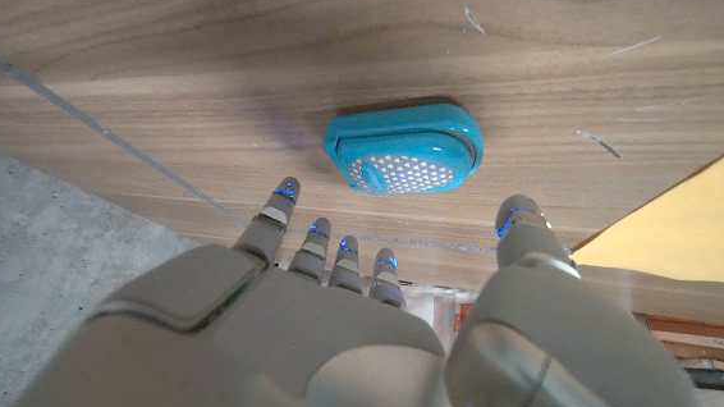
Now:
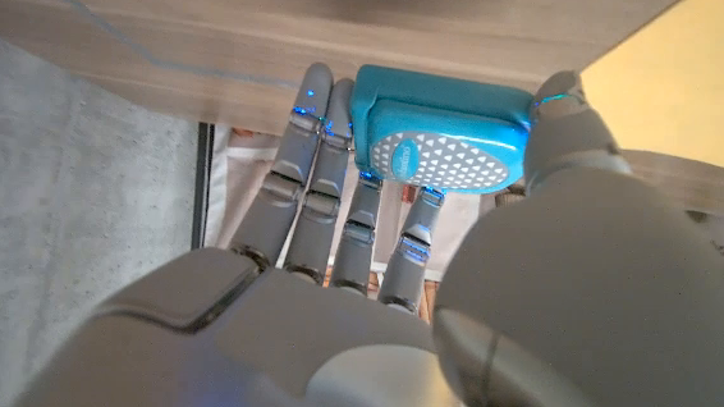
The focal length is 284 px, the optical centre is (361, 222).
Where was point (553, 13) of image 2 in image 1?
[573, 192]
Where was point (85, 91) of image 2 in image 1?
[187, 246]
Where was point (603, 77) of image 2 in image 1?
[636, 227]
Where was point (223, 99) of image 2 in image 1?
[293, 247]
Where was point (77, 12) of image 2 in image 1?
[207, 203]
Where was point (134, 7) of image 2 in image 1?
[248, 200]
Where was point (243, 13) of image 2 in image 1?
[325, 200]
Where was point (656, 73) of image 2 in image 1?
[689, 223]
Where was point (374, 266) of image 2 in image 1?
out of view
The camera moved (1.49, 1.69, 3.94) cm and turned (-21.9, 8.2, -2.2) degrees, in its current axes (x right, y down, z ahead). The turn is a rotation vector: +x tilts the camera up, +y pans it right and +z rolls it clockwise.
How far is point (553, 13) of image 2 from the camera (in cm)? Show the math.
In image 1: (573, 192)
Lens distortion: small, but non-square pixels can throw off triangulation
Depth ~ 16.1 cm
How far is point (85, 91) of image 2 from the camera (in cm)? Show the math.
In image 1: (187, 246)
Lens distortion: small, but non-square pixels can throw off triangulation
Depth ~ 46.3 cm
